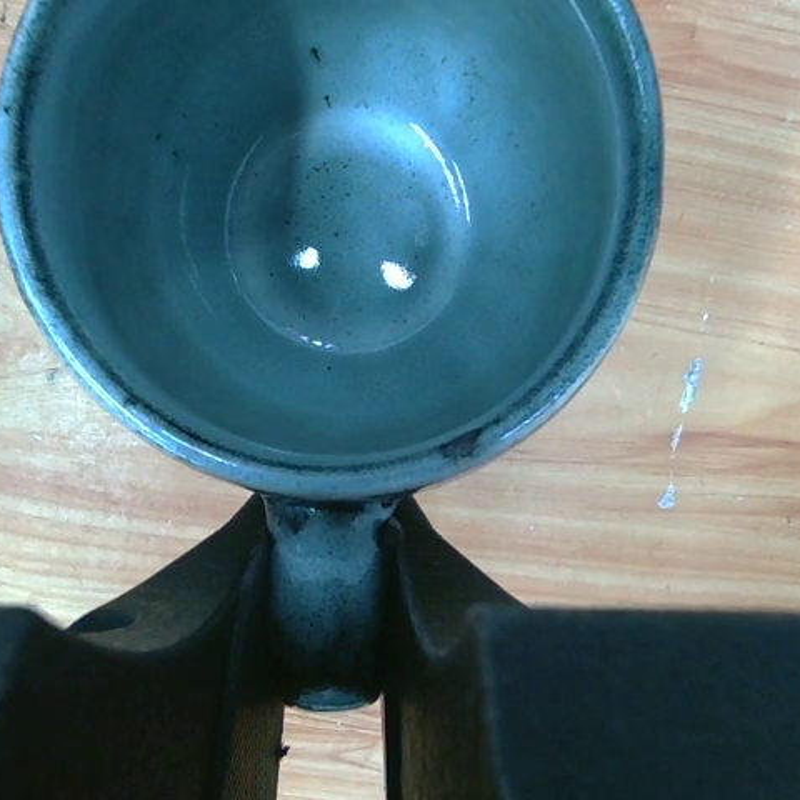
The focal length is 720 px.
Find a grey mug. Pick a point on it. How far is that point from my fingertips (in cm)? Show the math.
Where the fingertips would meet: at (339, 490), depth ≈ 14.9 cm
Grey mug: at (329, 187), depth ≈ 12.7 cm
Ahead = object depth − fingertip depth = 12.7 − 14.9 = -2.2 cm
Right of the fingertips ≈ -0.1 cm
Down from the fingertips ≈ -5.6 cm
Straight-line distance = √(ahead² + right² + down²) = √((-2.2)² + (-0.1)² + (-5.6)²) = 6.0 cm
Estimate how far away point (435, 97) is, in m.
0.118
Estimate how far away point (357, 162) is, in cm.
12.6
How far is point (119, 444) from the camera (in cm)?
19.2
